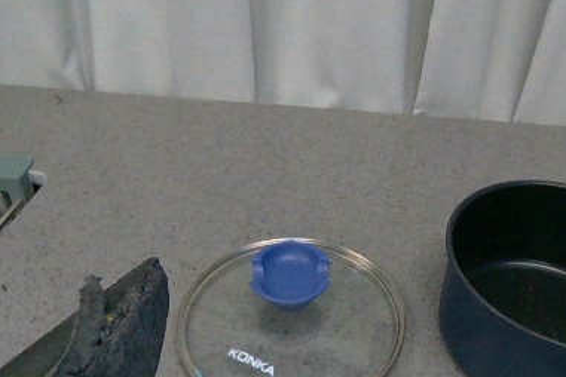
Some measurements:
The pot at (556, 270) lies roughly 17 inches from the fingertips.
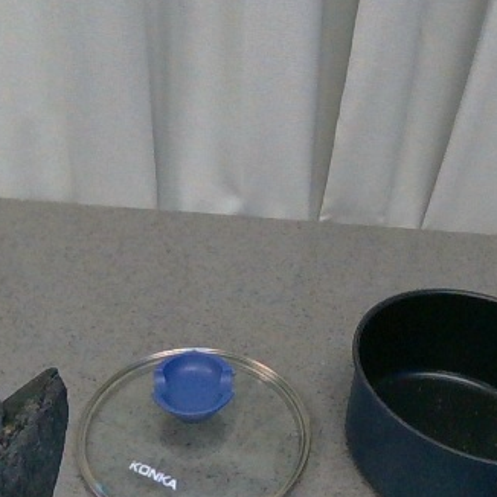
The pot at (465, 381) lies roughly 17 inches from the fingertips.
